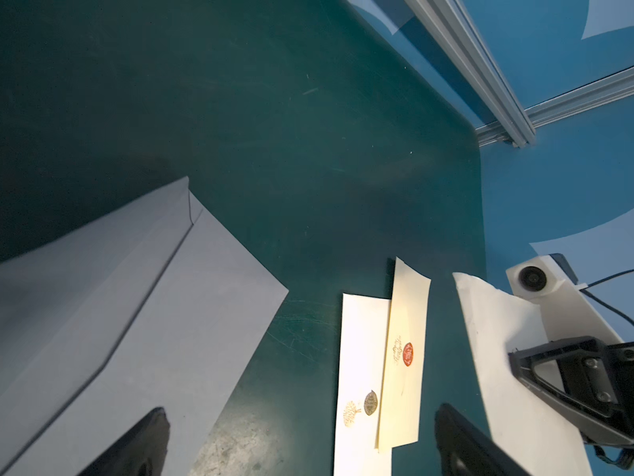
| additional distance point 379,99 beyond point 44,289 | 23.9 cm. |
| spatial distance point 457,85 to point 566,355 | 45.2 cm. |
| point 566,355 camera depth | 19.9 cm. |
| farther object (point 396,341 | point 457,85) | Point 457,85. |
